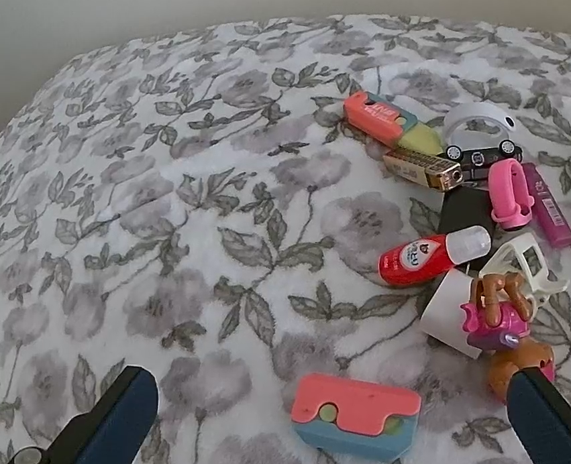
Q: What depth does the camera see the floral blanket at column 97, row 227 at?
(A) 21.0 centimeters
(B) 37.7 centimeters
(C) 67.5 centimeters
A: (B) 37.7 centimeters
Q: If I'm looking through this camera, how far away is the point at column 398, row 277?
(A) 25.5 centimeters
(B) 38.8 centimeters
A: (A) 25.5 centimeters
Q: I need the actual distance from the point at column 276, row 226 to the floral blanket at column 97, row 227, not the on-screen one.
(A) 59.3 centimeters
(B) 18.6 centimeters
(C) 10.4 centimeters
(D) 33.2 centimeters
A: (B) 18.6 centimeters
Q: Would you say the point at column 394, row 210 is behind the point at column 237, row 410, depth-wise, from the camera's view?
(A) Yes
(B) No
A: (A) Yes
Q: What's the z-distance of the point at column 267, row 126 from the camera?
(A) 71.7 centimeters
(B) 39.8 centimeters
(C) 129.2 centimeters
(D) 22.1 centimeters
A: (B) 39.8 centimeters
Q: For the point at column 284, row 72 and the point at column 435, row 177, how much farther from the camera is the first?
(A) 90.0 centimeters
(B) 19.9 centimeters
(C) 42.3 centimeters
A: (B) 19.9 centimeters
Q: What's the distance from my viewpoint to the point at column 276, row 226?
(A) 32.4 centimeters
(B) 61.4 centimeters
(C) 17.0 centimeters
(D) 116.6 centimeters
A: (A) 32.4 centimeters
